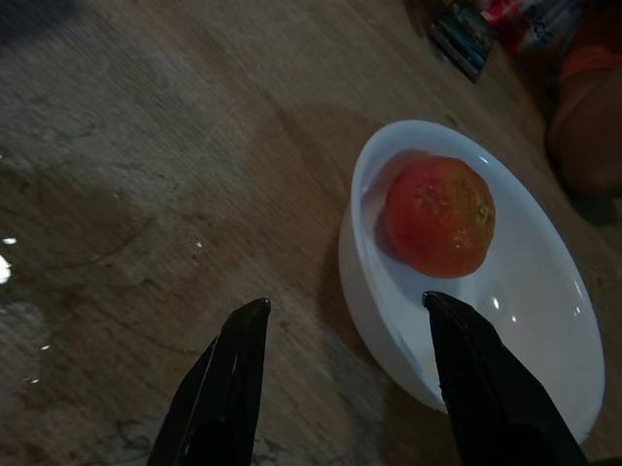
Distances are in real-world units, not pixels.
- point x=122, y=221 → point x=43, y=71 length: 2.8 inches.
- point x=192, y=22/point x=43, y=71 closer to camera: Point x=43, y=71.
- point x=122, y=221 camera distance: 5.6 inches.
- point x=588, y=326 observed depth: 7.8 inches.
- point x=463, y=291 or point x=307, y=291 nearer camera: Point x=307, y=291.
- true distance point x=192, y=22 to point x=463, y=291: 8.3 inches.
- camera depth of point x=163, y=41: 7.6 inches.
